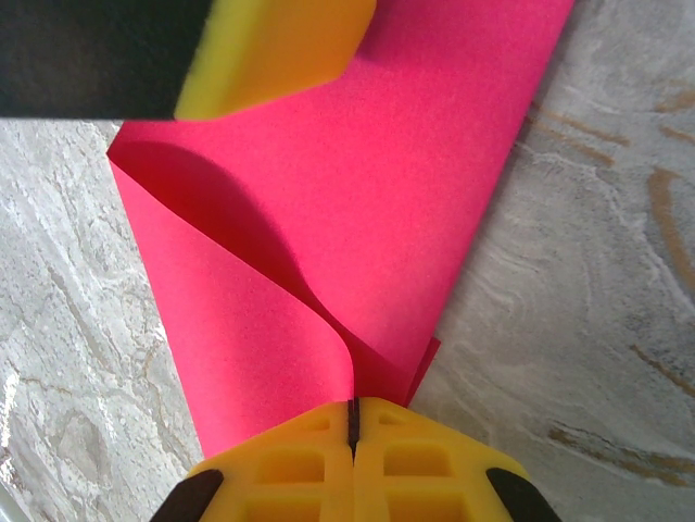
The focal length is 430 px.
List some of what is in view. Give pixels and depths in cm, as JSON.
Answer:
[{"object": "paper", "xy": [369, 196], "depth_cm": 8.8}]

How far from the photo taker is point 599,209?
0.236 feet

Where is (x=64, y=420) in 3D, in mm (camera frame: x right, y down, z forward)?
(-114, 64, 169)

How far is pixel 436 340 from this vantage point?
0.294 feet

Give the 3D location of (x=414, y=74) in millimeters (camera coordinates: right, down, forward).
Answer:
(12, -35, 79)

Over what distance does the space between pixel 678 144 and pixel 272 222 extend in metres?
0.077

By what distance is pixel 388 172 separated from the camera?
0.085m

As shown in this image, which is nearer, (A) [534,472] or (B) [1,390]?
(A) [534,472]

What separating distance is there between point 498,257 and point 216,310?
0.068 meters

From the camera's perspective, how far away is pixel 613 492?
0.256 feet

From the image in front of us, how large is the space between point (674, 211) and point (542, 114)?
26 millimetres

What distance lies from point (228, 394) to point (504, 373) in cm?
6.8

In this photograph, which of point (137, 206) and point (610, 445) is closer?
point (610, 445)

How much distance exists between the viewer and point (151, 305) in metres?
0.132

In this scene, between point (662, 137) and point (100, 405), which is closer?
point (662, 137)

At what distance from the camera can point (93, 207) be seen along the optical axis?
0.137m

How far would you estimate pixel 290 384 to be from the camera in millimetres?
102

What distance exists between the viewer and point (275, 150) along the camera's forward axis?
3.74 inches
